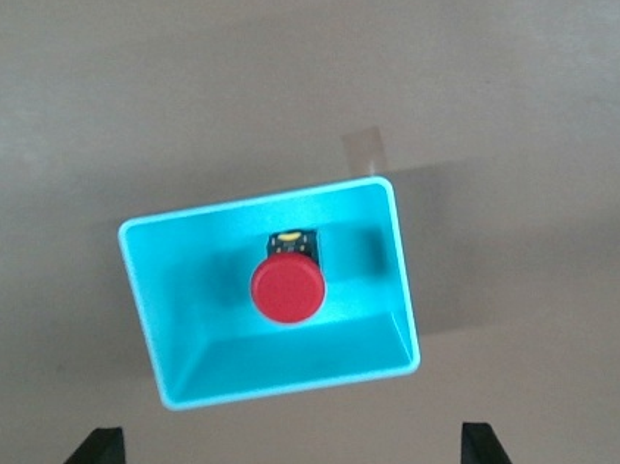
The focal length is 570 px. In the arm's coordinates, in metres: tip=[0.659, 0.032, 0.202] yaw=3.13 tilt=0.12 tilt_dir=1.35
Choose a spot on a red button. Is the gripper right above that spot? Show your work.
Red button: at (287, 290)
Spot straight below the gripper: (318, 293)
Error right in the picture ≈ -0.016 m
Error up in the picture ≈ 0.002 m
Picture right, in the arm's axes = (cos(yaw), sin(yaw)) = (cos(3.13), sin(3.13)) = (-1.000, 0.012)
Picture up, in the arm's axes = (-sin(yaw), cos(yaw)) = (-0.012, -1.000)
Move = error right · picture right + error up · picture up = -0.016 · (-1.000, 0.012) + 0.002 · (-0.012, -1.000) = (0.016, -0.002) m
Target = tip + move = (0.659, 0.032) + (0.016, -0.002) = (0.675, 0.030) m
Distance to move = √(0.016² + (-0.002)²) = 0.016 m
Lined up (within 0.02 m)? 0.016 < 0.02, so yes
